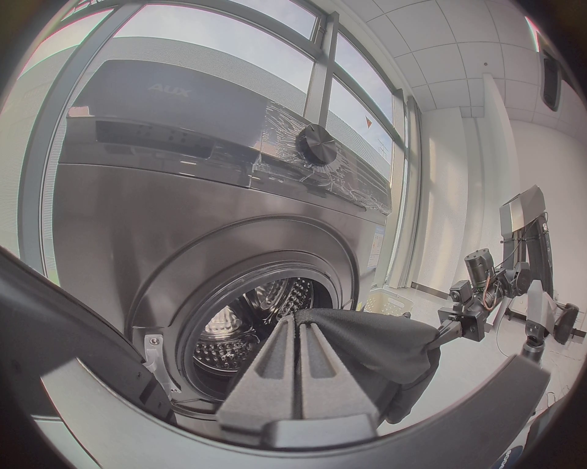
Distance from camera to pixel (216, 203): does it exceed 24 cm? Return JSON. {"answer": false}
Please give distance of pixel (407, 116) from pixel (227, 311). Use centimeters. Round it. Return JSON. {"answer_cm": 311}
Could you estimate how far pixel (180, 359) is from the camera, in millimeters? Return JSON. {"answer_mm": 149}
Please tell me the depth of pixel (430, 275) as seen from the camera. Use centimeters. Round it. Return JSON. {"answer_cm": 178}
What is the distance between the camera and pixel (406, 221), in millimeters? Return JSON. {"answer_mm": 1839}
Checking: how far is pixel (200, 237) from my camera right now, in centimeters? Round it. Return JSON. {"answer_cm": 15}
